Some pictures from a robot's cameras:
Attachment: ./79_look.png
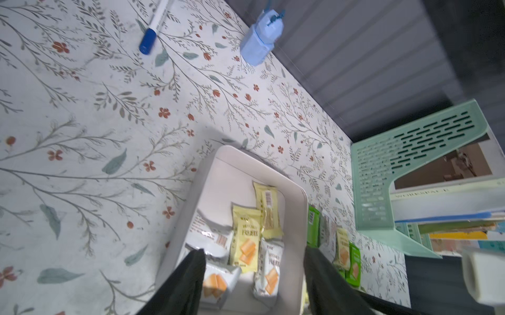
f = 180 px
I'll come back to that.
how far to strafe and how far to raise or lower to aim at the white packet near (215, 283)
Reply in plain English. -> 4.3 centimeters to the left and 13.7 centimeters down to line up with the white packet near (215, 283).
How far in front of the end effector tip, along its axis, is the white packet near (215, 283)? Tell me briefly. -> Approx. 6.4 centimeters.
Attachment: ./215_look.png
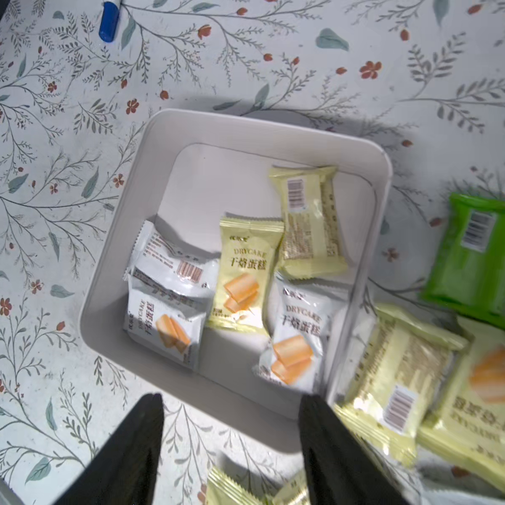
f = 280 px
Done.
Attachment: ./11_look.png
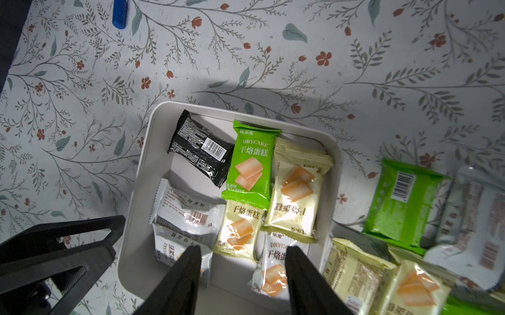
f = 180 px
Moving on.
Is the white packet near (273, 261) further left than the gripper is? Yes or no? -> No
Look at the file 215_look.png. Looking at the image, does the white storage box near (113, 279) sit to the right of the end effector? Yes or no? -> No
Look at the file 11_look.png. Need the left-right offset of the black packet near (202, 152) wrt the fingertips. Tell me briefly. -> Estimate: 5.1 centimeters to the left.
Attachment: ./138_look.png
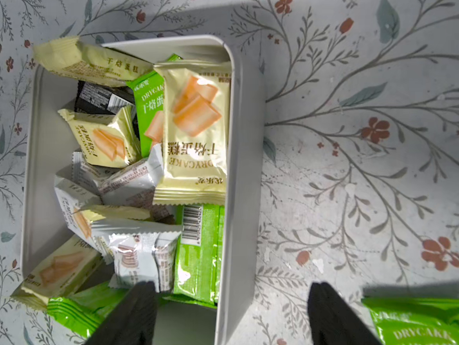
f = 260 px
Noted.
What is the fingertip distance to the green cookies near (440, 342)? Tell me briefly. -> Around 13.3 centimeters to the green cookies near (440, 342).
